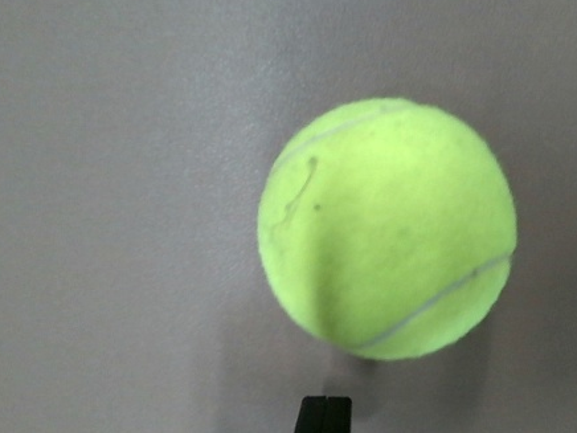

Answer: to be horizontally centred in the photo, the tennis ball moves left.
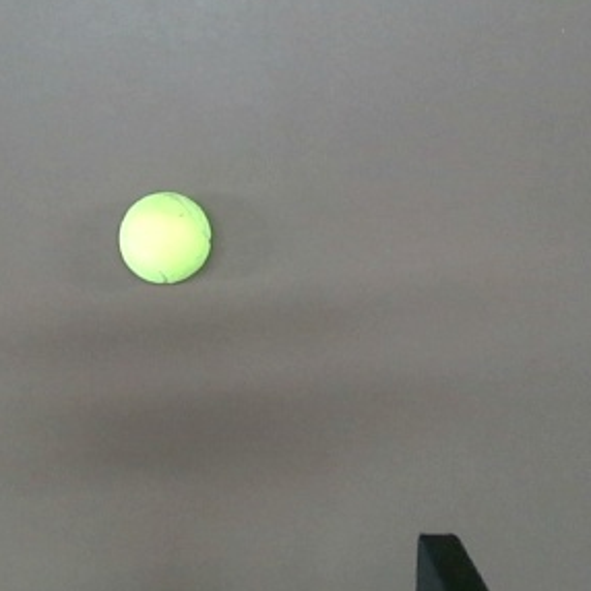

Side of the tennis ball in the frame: left.
